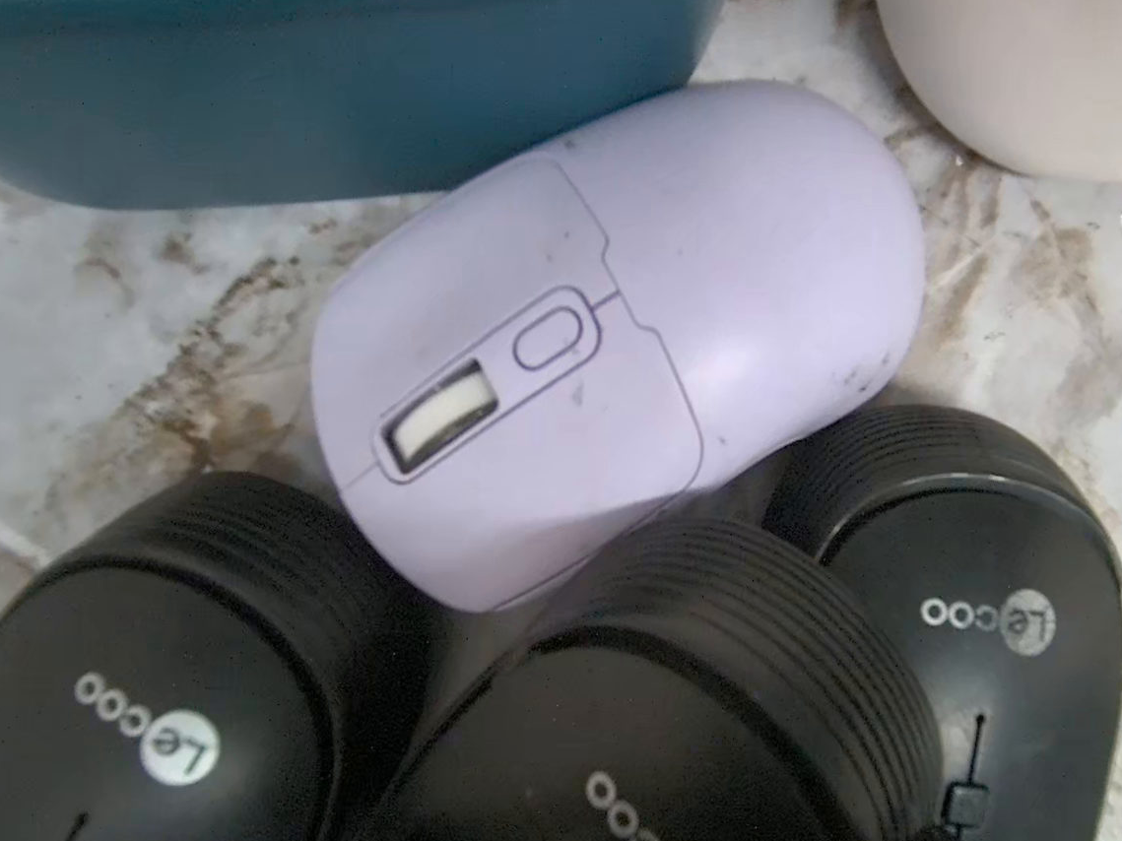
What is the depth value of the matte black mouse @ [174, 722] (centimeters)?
About 8.8 centimeters
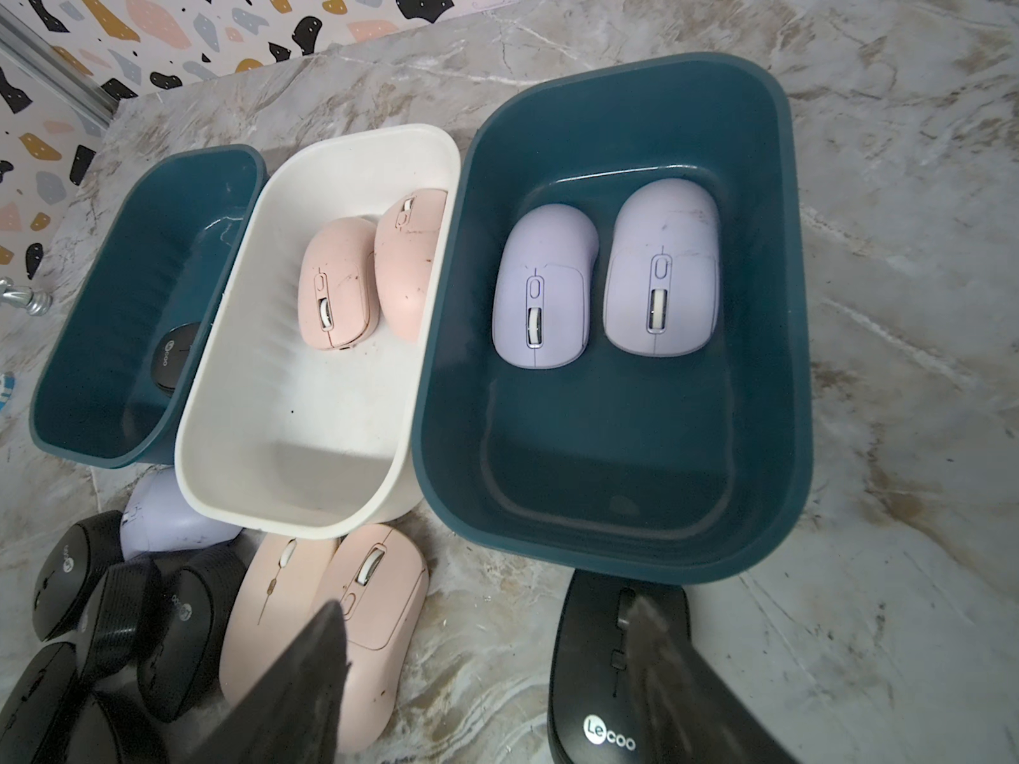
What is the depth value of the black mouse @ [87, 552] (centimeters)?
About 30.8 centimeters
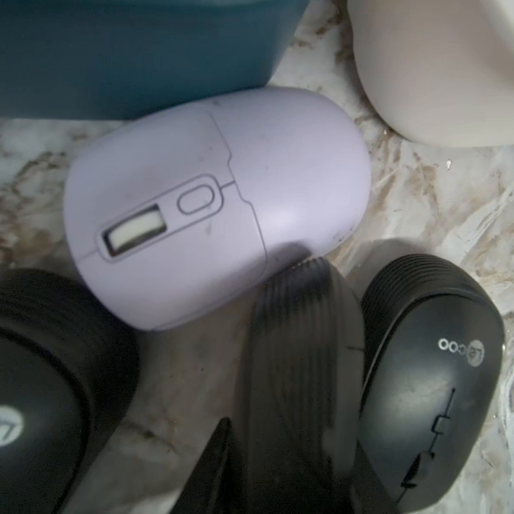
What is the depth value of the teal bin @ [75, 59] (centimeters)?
About 6.3 centimeters
